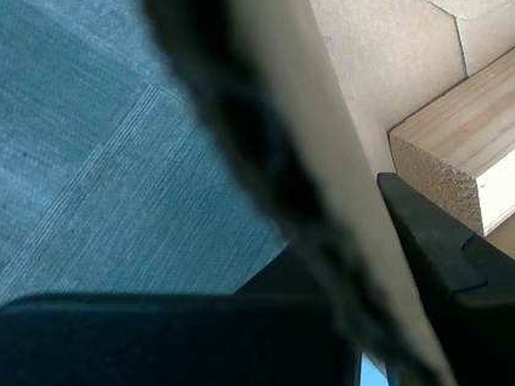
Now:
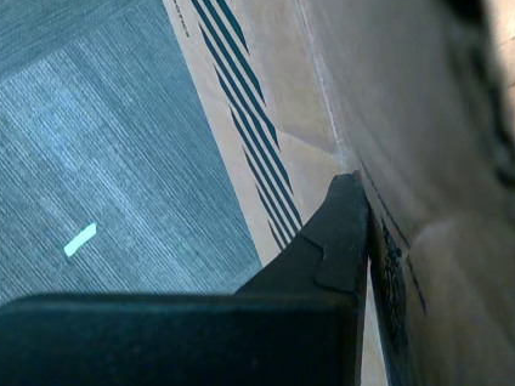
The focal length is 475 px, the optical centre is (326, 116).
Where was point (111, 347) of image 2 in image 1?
on the gripper
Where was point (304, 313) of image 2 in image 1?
on the gripper
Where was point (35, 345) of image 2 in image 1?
on the gripper
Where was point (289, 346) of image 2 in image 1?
on the gripper
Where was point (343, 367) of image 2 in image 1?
on the gripper
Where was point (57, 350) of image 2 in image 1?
on the gripper
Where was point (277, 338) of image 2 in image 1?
on the gripper
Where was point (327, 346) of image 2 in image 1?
on the gripper
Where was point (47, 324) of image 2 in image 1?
on the gripper
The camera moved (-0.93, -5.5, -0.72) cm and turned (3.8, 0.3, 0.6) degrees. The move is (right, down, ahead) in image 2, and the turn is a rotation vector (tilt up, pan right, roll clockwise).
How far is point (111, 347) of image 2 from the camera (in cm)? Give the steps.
Match in image 1: it moves with the camera, so can't triangulate
Estimated depth ≈ 3.4 cm
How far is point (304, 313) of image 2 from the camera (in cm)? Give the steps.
Match in image 1: it moves with the camera, so can't triangulate
Estimated depth ≈ 3.3 cm
